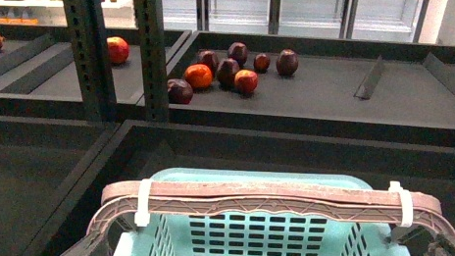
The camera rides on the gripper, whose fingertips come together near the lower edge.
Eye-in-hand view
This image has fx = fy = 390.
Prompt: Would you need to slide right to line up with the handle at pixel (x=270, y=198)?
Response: Yep

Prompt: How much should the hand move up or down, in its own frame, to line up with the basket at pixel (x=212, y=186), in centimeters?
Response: 9.7 cm down

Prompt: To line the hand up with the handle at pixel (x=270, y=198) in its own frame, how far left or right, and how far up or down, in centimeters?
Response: 2.1 cm right and 10.1 cm down

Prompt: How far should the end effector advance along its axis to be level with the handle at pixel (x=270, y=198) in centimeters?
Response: 16.1 cm

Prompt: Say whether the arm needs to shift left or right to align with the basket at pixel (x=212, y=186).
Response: Left

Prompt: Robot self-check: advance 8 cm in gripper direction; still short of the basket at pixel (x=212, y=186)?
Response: Yep

